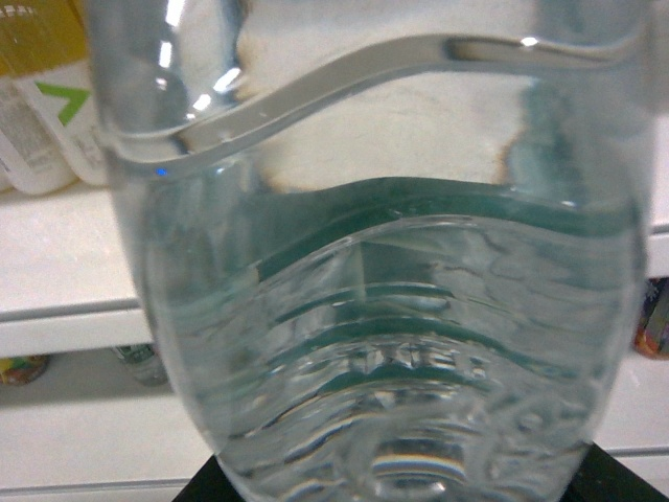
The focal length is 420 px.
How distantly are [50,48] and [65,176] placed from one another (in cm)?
11.9

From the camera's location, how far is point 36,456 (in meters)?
0.535

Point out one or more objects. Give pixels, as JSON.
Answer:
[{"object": "clear ribbed water bottle", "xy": [375, 313]}]

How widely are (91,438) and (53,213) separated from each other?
0.326 meters

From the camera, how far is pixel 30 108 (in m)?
0.341

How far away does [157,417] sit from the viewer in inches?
21.43

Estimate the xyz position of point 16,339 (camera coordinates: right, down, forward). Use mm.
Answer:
(-224, 55, 286)

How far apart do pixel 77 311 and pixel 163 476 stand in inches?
12.04

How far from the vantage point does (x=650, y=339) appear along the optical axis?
1.520 feet

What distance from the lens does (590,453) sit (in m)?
0.072

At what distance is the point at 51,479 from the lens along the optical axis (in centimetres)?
50.9

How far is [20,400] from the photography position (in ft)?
1.985

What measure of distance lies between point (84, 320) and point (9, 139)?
0.192 m

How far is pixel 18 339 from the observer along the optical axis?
28.6cm

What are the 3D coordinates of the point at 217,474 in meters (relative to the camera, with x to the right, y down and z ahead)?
(-0.024, 0.042, 0.082)
